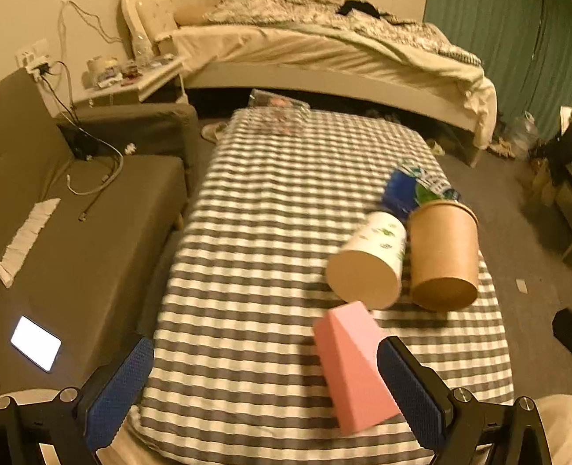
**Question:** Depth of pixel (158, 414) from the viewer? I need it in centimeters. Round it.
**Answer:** 17 centimeters

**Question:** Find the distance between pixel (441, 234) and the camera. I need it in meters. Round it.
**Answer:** 0.23 meters

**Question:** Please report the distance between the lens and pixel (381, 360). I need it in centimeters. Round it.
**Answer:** 10 centimeters

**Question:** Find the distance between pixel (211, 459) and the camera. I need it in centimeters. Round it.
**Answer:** 15 centimeters

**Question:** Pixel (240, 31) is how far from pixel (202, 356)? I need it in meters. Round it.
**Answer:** 1.46 meters

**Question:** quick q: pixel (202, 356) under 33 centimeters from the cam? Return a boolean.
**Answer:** true

